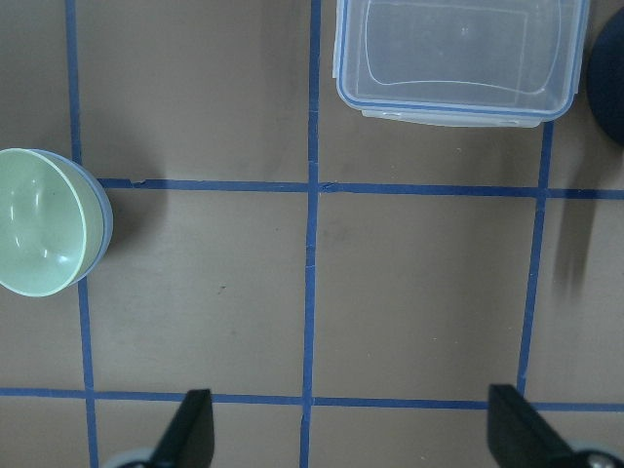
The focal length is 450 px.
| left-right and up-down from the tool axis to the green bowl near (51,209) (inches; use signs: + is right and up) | -11.2, 1.9 |
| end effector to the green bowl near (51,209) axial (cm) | 31.3 |
